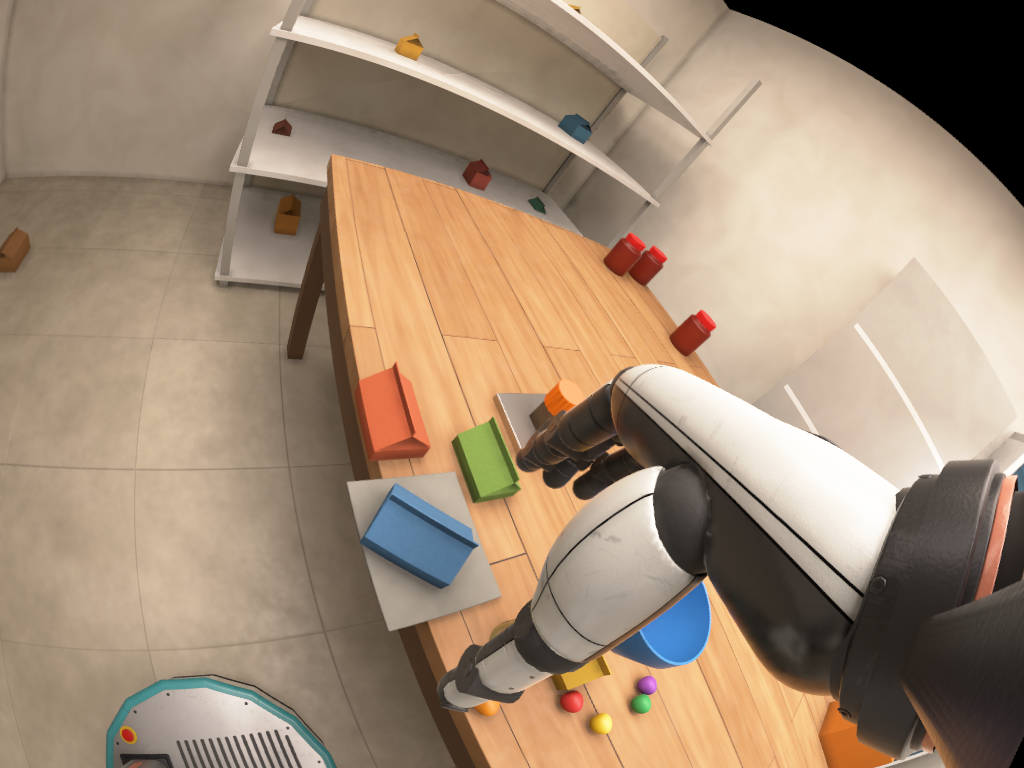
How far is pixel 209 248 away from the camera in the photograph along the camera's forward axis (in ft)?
5.230

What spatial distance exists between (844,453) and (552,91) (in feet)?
9.595

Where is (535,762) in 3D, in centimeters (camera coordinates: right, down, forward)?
(3.1, 49.3, 35.0)

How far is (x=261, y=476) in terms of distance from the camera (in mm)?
1192

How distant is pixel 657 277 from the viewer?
2.616 meters

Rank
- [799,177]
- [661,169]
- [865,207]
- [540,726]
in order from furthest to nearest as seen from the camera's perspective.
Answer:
[661,169], [799,177], [865,207], [540,726]

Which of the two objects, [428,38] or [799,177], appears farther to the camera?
[799,177]

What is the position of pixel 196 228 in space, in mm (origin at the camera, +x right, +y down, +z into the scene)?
(-1759, -867, 1604)

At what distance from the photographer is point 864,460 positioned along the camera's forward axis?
4.284 feet

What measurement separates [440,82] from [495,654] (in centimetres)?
167.5

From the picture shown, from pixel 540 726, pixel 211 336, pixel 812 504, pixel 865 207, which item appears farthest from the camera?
pixel 865 207

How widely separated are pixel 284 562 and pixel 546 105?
2956 mm

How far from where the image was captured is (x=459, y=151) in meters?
2.384

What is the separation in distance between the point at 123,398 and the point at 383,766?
155.8 centimetres

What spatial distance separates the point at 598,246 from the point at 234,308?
1760mm

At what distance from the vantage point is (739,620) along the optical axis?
0.068 metres

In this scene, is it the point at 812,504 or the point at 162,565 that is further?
the point at 162,565

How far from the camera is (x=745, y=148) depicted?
200.9 centimetres

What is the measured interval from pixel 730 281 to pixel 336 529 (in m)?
2.498

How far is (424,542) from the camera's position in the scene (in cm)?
43.5

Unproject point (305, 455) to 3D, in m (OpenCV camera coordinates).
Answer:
(-0.779, 0.270, 1.345)

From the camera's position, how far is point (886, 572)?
4.2 cm

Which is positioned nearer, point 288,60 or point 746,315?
point 288,60
